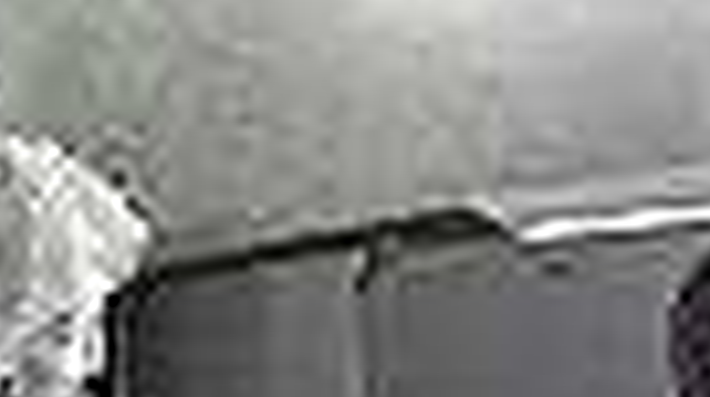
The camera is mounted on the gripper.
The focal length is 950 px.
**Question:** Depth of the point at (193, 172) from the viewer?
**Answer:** 79.4 cm

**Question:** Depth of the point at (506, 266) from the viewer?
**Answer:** 39.1 cm

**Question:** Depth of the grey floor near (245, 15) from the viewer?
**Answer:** 76.4 cm

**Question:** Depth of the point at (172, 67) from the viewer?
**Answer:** 79.8 cm

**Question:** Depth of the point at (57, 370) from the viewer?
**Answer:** 50.0 cm

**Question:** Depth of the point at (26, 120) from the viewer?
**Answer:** 88.5 cm

